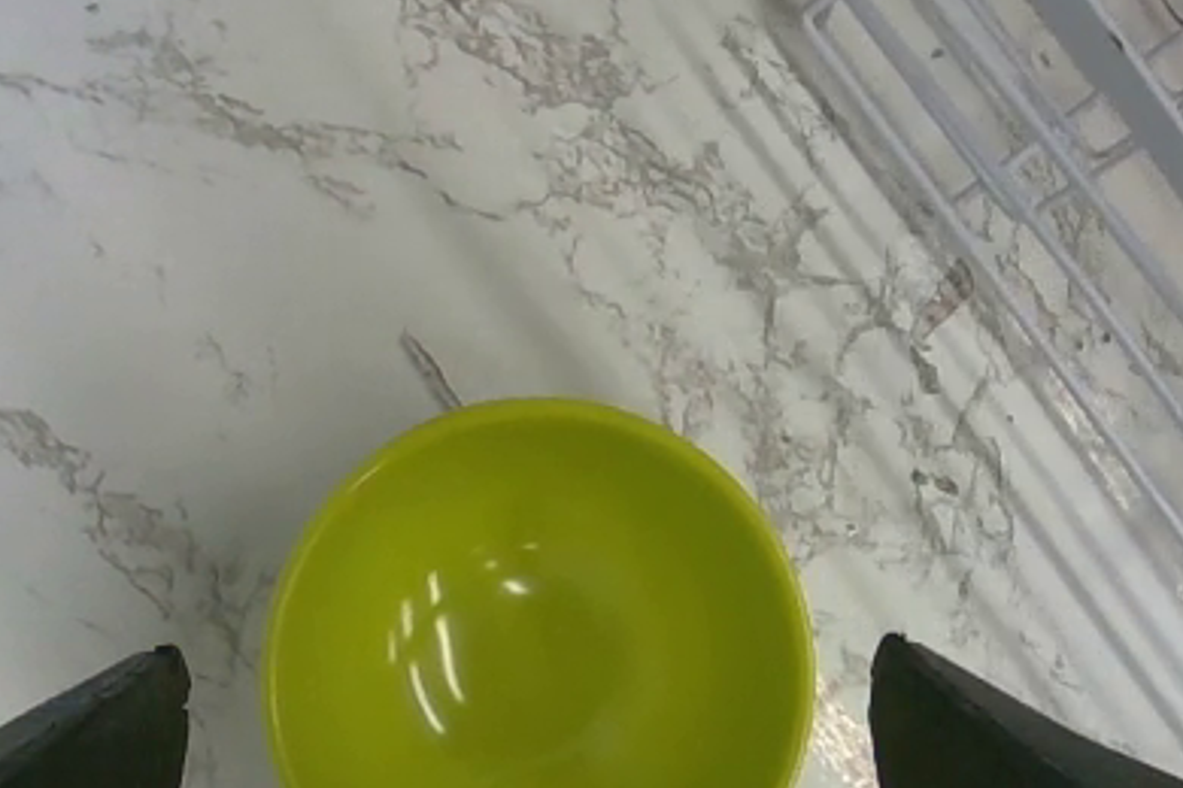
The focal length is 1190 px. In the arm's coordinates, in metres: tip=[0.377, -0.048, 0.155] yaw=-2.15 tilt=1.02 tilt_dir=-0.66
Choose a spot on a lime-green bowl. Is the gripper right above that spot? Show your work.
Lime-green bowl: at (538, 644)
Going straight down, the gripper lands at: (464, 682)
Error right in the picture ≈ 0.017 m
Error up in the picture ≈ 0.009 m
Picture right, in the arm's axes = (cos(yaw), sin(yaw)) = (cos(-2.15), sin(-2.15)) = (-0.547, -0.837)
Picture up, in the arm's axes = (-sin(yaw), cos(yaw)) = (0.837, -0.547)
Move = error right * picture right + error up * picture up = 0.017 * (-0.547, -0.837) + 0.009 * (0.837, -0.547) = (-0.002, -0.019) m
Target = tip + move = (0.377, -0.048) + (-0.002, -0.019) = (0.375, -0.067) m
Distance to move = sqrt((-0.002)^2 + (-0.019)^2) = 0.019 m
Lined up (within 0.02 m)? 0.019 < 0.02, so yes
